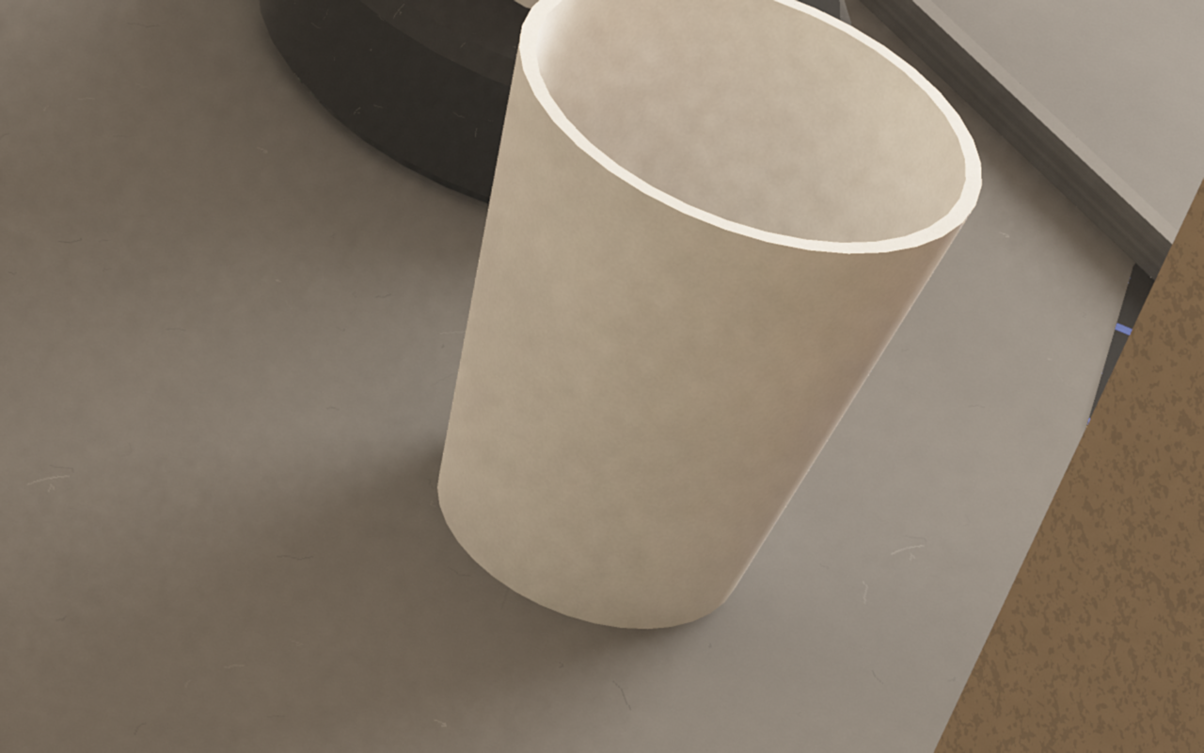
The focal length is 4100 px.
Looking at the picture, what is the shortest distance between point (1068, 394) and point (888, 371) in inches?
1.66

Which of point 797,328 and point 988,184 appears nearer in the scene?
point 797,328

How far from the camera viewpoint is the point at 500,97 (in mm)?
850

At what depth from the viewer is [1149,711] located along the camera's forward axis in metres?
0.57

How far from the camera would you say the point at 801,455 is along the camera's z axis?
75.0cm

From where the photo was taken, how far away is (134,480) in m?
0.76

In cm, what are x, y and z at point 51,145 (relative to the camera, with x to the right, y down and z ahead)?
(-11.2, -4.7, 83.6)

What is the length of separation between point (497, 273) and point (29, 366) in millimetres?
97

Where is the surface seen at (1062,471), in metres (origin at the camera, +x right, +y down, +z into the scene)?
(0.096, 0.020, 0.854)

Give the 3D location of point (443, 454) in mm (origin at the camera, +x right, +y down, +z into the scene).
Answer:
(-30, 15, 780)

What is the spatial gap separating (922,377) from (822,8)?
0.306 ft

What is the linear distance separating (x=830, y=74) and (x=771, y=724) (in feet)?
0.40

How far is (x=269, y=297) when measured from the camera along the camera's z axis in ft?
2.68

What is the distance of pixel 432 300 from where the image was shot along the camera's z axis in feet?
2.73

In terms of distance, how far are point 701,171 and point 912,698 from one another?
10.8cm

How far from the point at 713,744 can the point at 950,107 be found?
125 mm

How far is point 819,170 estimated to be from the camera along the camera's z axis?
0.78 meters

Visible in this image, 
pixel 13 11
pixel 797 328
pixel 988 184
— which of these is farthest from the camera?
pixel 988 184

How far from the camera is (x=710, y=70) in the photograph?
2.543 ft

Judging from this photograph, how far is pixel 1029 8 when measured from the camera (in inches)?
39.69

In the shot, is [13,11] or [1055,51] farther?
[1055,51]

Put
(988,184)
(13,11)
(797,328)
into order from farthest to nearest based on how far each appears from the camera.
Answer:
(988,184) → (13,11) → (797,328)
